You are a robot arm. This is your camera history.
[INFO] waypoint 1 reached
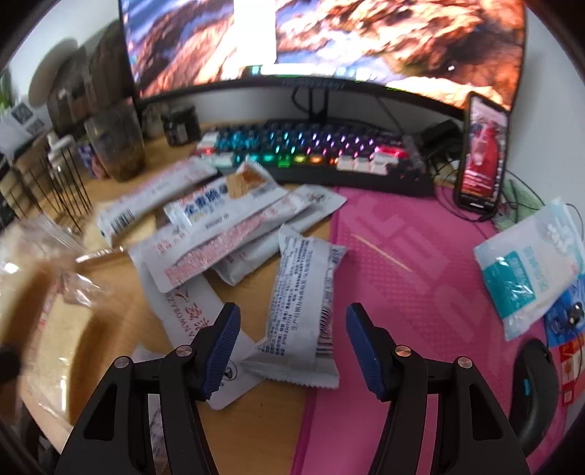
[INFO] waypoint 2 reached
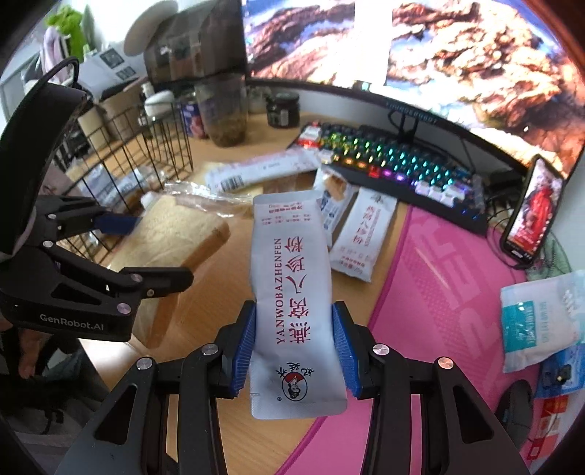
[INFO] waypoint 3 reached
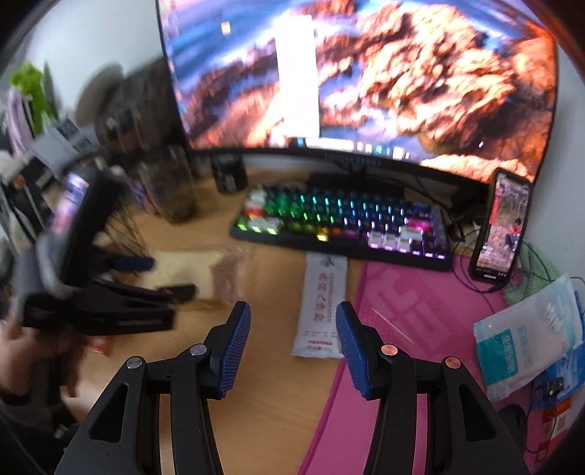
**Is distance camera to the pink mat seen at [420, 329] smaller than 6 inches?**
no

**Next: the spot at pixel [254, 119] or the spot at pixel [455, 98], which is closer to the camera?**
the spot at pixel [455, 98]

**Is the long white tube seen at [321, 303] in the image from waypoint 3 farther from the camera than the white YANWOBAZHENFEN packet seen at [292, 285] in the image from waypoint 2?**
yes

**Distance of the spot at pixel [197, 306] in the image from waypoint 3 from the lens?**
about 9.7 inches

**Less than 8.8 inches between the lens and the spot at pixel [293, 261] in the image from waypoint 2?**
yes

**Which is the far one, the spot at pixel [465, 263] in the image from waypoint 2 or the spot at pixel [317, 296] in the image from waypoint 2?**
the spot at pixel [465, 263] in the image from waypoint 2

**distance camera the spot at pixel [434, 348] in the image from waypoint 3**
about 7.3 inches

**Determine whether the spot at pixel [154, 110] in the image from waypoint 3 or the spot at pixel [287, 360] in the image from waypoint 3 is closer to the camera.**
the spot at pixel [287, 360] in the image from waypoint 3

